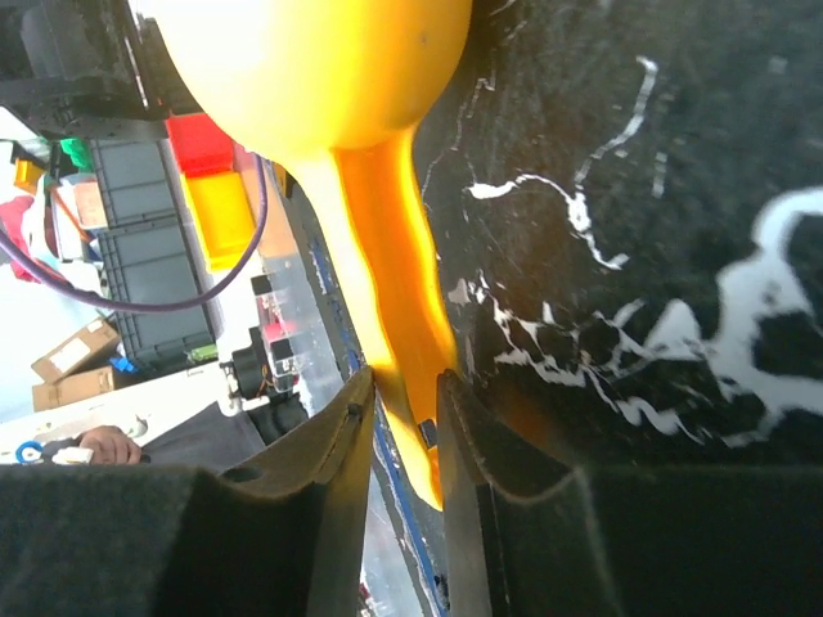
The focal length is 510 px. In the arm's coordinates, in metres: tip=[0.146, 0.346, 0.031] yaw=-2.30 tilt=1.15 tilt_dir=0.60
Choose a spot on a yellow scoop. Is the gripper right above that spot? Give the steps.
Yellow scoop: at (324, 86)
Going straight down, the gripper lands at: (468, 360)
Error right in the picture: about 0.009 m, ignoring height (the point only appears left of the landing spot because of the viewpoint)
Error up in the picture: about 0.084 m
Picture right, in the arm's axes = (cos(yaw), sin(yaw)) = (cos(-2.30), sin(-2.30)) = (-0.666, -0.746)
Picture up, in the arm's axes = (-sin(yaw), cos(yaw)) = (0.746, -0.666)
Move = error right * picture right + error up * picture up = 0.009 * (-0.666, -0.746) + 0.084 * (0.746, -0.666) = (0.057, -0.063) m
Goal = tip + move = (0.146, 0.346) + (0.057, -0.063) = (0.203, 0.283) m
Distance to move = sqrt(0.057^2 + (-0.063)^2) = 0.085 m
Lined up (within 0.02 m)? 0.085 >= 0.02, so no
